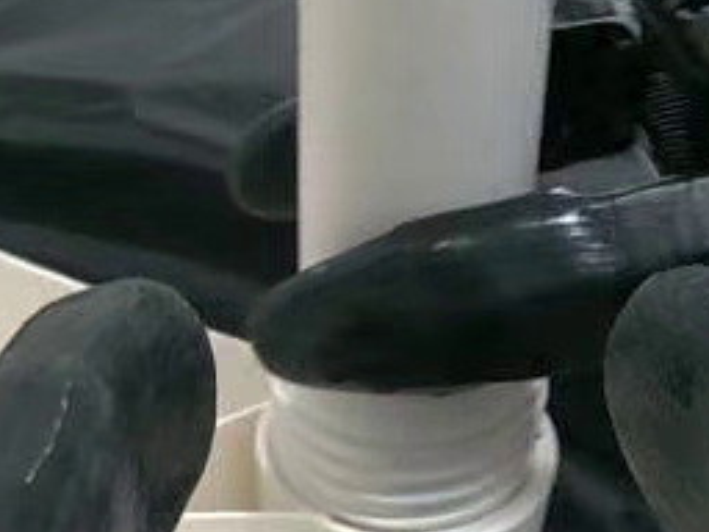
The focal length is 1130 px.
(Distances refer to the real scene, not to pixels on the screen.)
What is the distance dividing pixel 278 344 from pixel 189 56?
0.690 ft

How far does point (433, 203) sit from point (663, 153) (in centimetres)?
4.2

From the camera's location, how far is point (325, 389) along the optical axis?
17.7 cm

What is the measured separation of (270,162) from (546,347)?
81 millimetres

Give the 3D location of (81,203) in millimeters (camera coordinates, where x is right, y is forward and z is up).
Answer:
(-70, 288, 16)

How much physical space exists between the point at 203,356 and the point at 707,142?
10.0 centimetres

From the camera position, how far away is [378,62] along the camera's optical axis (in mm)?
163

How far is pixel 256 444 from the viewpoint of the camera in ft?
0.665

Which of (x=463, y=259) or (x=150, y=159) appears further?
(x=150, y=159)

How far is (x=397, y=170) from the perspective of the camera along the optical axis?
169mm

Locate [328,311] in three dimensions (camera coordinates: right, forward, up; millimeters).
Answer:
(-4, 167, -7)

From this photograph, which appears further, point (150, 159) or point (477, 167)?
point (150, 159)

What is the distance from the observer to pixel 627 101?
0.655 ft

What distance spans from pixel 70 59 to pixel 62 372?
291 millimetres

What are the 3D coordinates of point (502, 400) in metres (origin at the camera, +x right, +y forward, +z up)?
(0.024, 0.184, -0.022)

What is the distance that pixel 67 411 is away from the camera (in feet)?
0.229

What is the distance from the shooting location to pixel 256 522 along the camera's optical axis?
18.7 cm

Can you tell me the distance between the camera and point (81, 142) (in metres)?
0.289

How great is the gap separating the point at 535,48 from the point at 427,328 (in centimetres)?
4.5

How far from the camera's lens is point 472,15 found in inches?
6.27
